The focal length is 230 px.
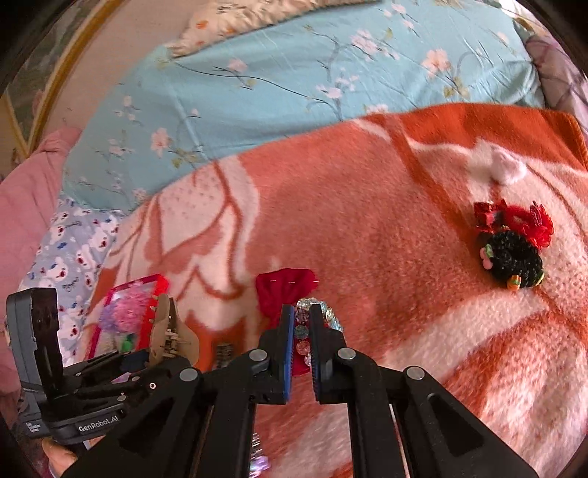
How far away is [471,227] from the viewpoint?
0.180 meters

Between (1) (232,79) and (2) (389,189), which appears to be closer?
(2) (389,189)

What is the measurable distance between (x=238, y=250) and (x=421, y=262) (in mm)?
253

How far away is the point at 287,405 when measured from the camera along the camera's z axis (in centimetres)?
16.6

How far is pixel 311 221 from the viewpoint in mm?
289

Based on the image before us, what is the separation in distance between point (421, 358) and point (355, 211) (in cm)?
17.9

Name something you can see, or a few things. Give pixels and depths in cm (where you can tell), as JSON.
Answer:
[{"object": "bead bracelet", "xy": [303, 332]}, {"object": "small white pompom", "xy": [505, 170]}, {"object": "blue floral sheet", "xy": [294, 74], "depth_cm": 30.5}]

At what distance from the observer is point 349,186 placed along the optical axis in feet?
0.958

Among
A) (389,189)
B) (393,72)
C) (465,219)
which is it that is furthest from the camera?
(393,72)

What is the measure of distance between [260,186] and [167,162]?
0.255 meters

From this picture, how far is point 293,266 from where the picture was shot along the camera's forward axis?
0.270 m

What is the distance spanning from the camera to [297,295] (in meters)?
0.230

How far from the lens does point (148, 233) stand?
1.480 ft

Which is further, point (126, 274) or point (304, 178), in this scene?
point (126, 274)

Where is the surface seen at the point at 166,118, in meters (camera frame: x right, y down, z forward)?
(-0.268, -0.273, 0.342)

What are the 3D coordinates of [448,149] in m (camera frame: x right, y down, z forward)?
(0.218, -0.150, 0.250)

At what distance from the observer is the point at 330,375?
7.0 cm

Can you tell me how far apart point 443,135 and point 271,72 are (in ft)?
1.012
